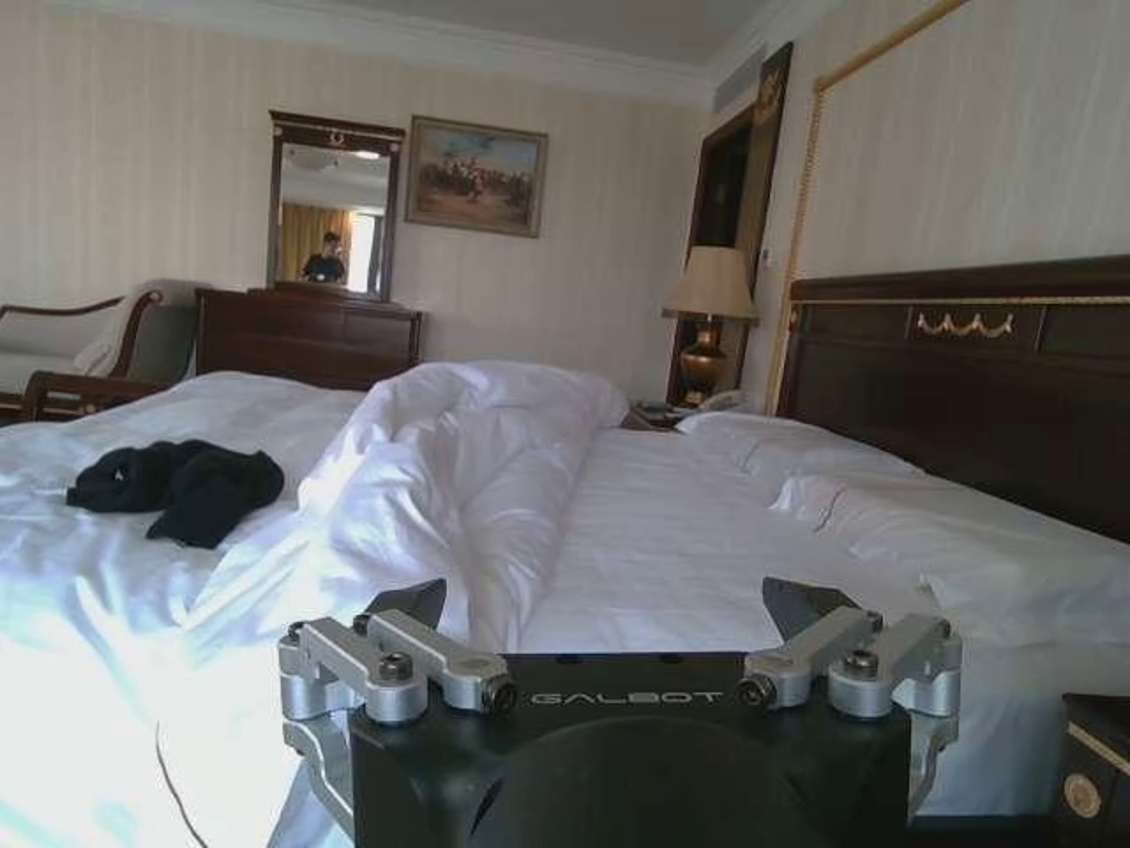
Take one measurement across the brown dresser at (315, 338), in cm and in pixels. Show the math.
Actual size ≈ 114.3 cm
Opposite edges: (197, 330), (419, 346)
Apparent size = √((419 − 197)² + (346 − 330)²) = 223 px
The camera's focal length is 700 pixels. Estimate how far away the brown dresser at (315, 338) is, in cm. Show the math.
Distance = focal length × actual size / apparent size = 700 × 114.3 / 223 = 358.8 cm
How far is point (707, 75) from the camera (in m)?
4.126
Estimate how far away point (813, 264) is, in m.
2.668
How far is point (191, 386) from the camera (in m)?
2.041
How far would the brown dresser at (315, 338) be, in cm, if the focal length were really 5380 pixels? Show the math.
Distance = focal length × actual size / apparent size = 5380 × 114.3 / 223 = 2757.6 cm
